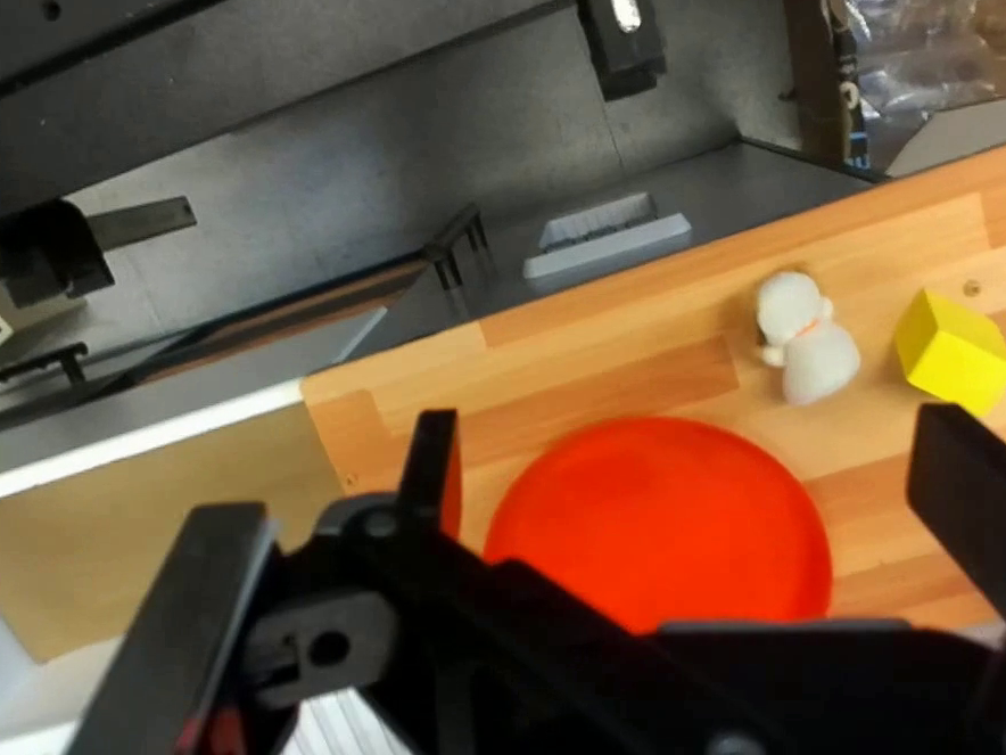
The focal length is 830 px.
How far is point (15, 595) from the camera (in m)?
0.626
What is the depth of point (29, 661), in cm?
65.2
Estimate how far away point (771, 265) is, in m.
0.417
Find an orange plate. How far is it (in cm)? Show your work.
Position in the image: (656, 514)
Edges: (487, 537), (815, 511)
Size in the image = sqrt((815 - 487)^2 + (537 - 511)^2) = 329 px
Physical size: about 17.5 cm
Distance = focal length * physical size / size in the image = 830 * 17.5 / 329 = 44.1 cm
